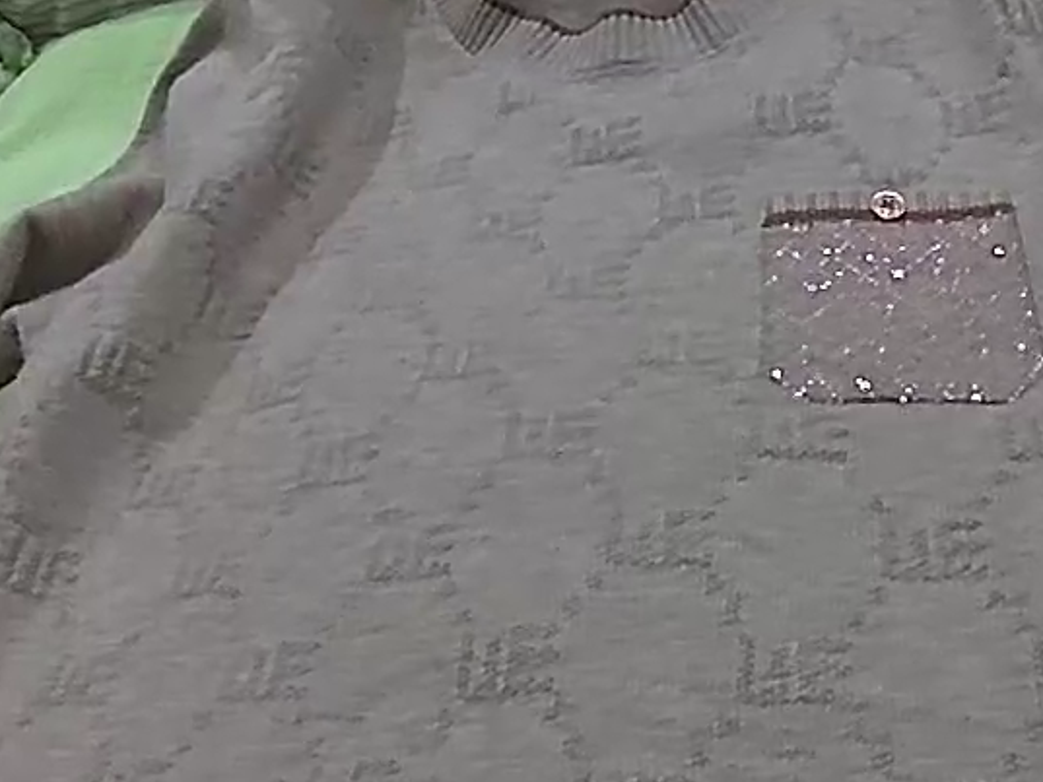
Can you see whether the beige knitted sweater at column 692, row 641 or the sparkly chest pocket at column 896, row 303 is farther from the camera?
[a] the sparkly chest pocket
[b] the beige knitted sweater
a
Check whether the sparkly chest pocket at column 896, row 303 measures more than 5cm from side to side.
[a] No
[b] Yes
b
